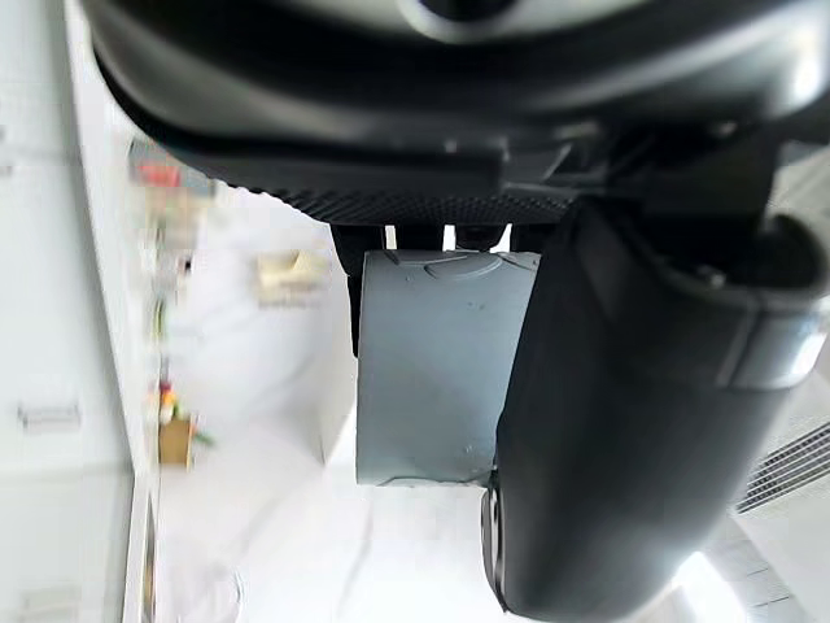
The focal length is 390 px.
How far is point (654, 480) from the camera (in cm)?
4.9
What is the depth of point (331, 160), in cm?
5.1
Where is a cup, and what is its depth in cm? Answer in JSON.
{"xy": [433, 370], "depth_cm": 10.4}
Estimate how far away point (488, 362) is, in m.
0.102
